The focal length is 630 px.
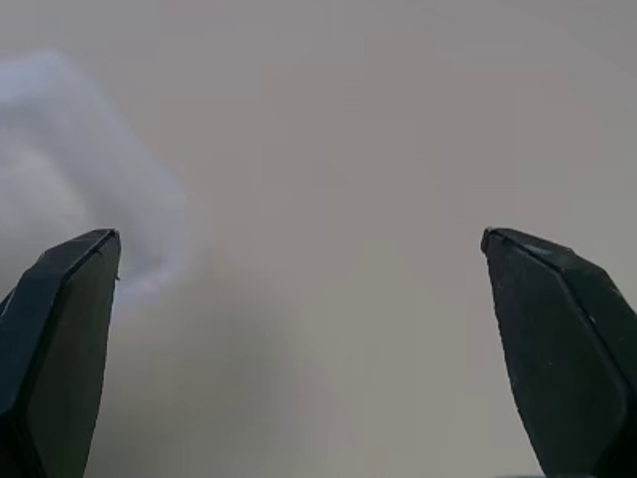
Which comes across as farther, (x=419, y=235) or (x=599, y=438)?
(x=419, y=235)

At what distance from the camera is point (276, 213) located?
10.86 inches

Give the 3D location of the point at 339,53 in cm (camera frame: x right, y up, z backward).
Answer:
(1.2, 11.3, -38.3)

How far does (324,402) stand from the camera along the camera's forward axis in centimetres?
22.2

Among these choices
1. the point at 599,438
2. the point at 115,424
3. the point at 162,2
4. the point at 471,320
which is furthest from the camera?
the point at 162,2

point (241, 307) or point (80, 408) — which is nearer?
point (80, 408)

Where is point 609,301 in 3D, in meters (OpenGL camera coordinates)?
(0.042, -0.009, -0.097)

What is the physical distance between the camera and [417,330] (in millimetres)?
256

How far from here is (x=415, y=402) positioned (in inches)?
9.17

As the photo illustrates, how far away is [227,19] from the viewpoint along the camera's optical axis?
1.230 feet

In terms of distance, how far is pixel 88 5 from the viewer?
346mm

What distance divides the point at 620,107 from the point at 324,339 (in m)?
0.30

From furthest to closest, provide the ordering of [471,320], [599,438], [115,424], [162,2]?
1. [162,2]
2. [471,320]
3. [115,424]
4. [599,438]

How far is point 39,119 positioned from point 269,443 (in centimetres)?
17.1

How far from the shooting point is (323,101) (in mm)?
343

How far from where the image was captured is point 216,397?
211 mm

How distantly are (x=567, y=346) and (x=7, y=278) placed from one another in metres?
0.19

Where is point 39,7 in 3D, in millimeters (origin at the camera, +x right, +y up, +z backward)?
(-155, 129, -332)

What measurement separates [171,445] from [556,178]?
0.25 metres

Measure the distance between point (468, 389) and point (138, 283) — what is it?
0.13 metres

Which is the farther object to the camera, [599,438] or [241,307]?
[241,307]

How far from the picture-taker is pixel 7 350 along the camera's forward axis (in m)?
0.08
